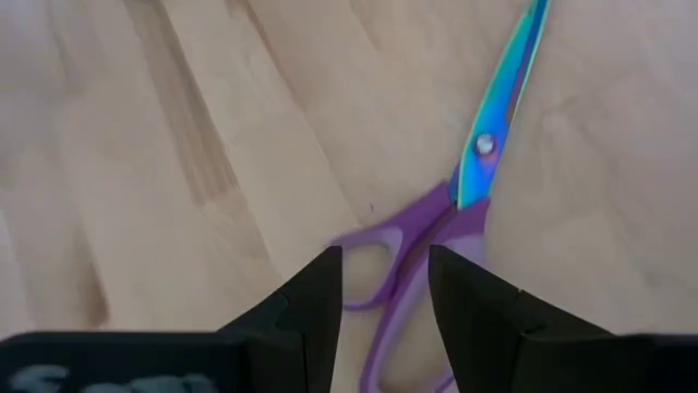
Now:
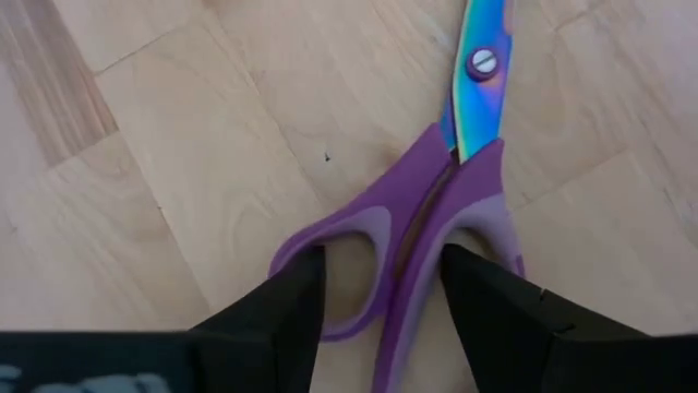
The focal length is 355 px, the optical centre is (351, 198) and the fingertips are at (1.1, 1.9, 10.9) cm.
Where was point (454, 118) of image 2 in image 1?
[458, 180]
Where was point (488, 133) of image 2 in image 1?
[481, 192]
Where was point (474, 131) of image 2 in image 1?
[471, 189]
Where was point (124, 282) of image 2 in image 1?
[238, 284]
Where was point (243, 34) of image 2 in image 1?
[319, 121]
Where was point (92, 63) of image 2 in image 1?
[223, 137]
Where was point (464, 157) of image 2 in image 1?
[460, 205]
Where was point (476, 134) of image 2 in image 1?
[471, 192]
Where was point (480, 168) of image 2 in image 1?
[471, 214]
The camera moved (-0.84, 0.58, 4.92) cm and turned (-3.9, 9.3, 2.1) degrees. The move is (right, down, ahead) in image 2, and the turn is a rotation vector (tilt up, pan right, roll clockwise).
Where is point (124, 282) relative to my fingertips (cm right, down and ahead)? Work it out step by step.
Match in image 1: (238, 284)
Lens distortion: small
Without the rotation = (238, 284) rotated by (3.9, -9.3, -2.1) degrees = (176, 269)
Disparity in x = 176 - 124 = 52 px
Pixels from centre = 176 - 351 = -175 px
Depth = (focal length * move right - pixels from centre * move ahead) / disparity = (355 * (-0.84) - (-175) * 4.92) / 52 = (-298.2 - (-861)) / 52 = 562.8 / 52 = 10.8 cm
Right of the camera = (x - centre x) * depth / focal length = (124 - 351) * 10.8 / 355 = -6.9 cm
Down from the camera = (y - centre y) * depth / focal length = (282 - 198) * 10.8 / 355 = 2.6 cm
Offset = (right, down, depth) - fingertips = (-6.9, 2.6, 10.8) - (1.1, 1.9, 10.9) = (-8.0, 0.7, -0.1) cm
Would the fingertips close on that exact spot? no
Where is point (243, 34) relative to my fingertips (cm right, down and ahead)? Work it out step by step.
Match in image 1: (319, 121)
Lens distortion: small
Without the rotation = (319, 121) rotated by (3.9, -9.3, -2.1) degrees = (255, 95)
Disparity in y = 95 - 34 = 61 px
Pixels from centre = 95 - 198 = -103 px
Depth = (focal length * move down - pixels from centre * move ahead) / disparity = (355 * 0.58 - (-103) * 4.92) / 61 = (205.9 - (-506.76)) / 61 = 712.66 / 61 = 11.7 cm
Right of the camera = (x - centre x) * depth / focal length = (243 - 351) * 11.7 / 355 = -3.6 cm
Down from the camera = (y - centre y) * depth / focal length = (34 - 198) * 11.7 / 355 = -5.4 cm
Offset = (right, down, depth) - fingertips = (-3.6, -5.4, 11.7) - (1.1, 1.9, 10.9) = (-4.7, -7.3, 0.8) cm
Would the fingertips close on that exact spot? no
